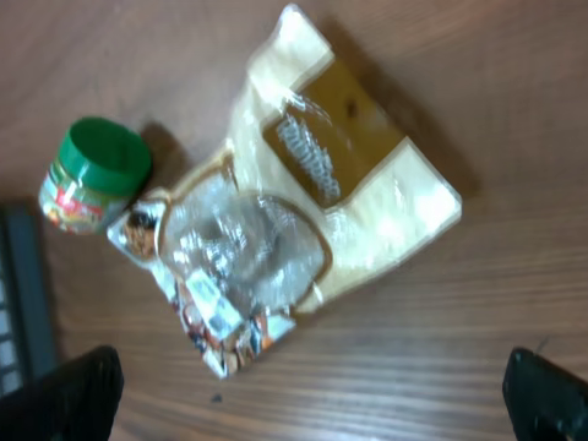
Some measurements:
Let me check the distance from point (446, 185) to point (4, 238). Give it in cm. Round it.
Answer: 51cm
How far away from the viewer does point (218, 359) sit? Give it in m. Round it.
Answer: 0.31m
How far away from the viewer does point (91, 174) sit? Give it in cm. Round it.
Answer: 31cm
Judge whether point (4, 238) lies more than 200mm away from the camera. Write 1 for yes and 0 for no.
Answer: 1
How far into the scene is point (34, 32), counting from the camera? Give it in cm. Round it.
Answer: 47cm
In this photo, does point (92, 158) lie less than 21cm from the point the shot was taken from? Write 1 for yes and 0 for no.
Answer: 0
